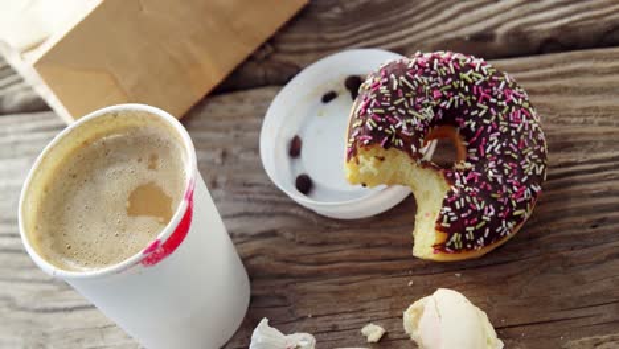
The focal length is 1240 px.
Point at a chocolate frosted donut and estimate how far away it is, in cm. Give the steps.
Location: (475, 134)
Endpoints: (385, 65), (515, 232)
Size in the image = √((515 - 385)² + (232 - 65)²) = 212 px
Actual size ≈ 9.8 cm
Depth = focal length × actual size / size in the image = 1240 × 9.8 / 212 = 57.3 cm
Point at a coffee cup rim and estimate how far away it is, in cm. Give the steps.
Location: (160, 235)
Endpoints: (40, 267), (176, 119)
Size in the image = √((176 - 40)² + (267 - 119)²) = 201 px
Actual size ≈ 8.3 cm
Depth = focal length × actual size / size in the image = 1240 × 8.3 / 201 = 51.2 cm
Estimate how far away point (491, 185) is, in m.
0.564
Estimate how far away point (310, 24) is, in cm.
68.8
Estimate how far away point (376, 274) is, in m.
0.591
